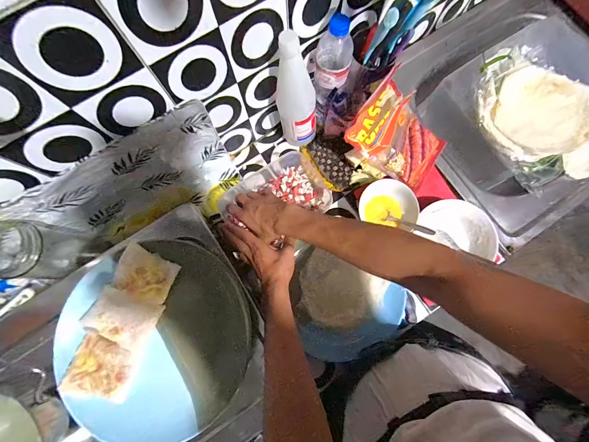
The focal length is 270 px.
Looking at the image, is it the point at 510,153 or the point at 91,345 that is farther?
the point at 510,153

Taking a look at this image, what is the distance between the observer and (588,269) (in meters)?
1.33

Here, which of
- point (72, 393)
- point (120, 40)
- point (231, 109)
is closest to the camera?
point (120, 40)

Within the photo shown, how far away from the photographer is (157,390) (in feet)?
1.20

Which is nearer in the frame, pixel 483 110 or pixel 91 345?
pixel 91 345

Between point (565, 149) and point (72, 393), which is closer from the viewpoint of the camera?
point (72, 393)

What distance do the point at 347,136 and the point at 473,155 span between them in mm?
330

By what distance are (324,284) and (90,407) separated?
1.299ft

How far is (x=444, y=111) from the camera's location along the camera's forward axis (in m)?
0.61

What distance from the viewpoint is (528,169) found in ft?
1.75

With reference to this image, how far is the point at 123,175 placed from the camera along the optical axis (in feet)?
1.46

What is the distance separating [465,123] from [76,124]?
0.70m

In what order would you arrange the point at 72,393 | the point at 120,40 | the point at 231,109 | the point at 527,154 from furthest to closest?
the point at 527,154 → the point at 231,109 → the point at 72,393 → the point at 120,40

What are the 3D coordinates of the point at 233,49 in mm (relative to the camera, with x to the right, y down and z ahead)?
(-83, -236, 365)

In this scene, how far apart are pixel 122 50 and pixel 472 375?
62.2 cm

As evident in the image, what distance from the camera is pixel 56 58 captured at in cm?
26.1

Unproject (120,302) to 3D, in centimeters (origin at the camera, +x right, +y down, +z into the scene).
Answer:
(-24.5, 11.6, 37.6)

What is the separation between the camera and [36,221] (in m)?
0.41

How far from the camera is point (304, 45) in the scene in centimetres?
42.9

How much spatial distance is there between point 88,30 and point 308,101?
31.0cm

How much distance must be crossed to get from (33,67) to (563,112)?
82.8cm

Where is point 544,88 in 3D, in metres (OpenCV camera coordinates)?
(0.501, -0.264, 0.532)

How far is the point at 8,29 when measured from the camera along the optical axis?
0.738 feet
